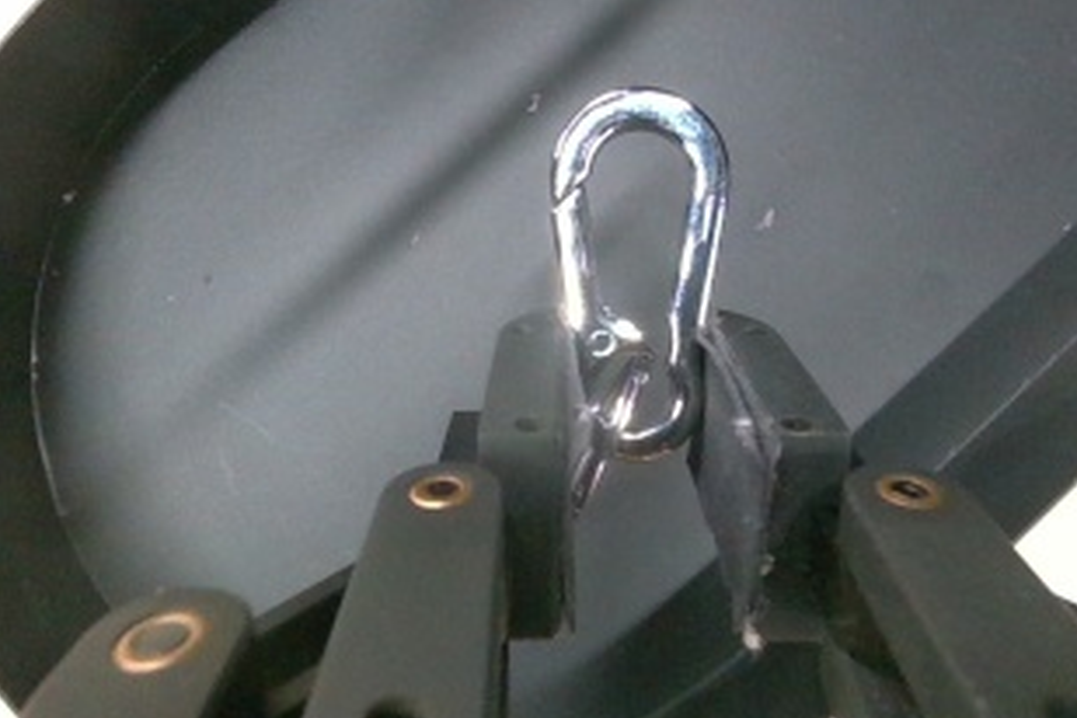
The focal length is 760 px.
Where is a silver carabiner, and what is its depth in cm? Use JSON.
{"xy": [629, 109], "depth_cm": 9.7}
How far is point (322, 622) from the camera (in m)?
0.070
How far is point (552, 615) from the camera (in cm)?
7.8
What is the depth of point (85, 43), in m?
0.119
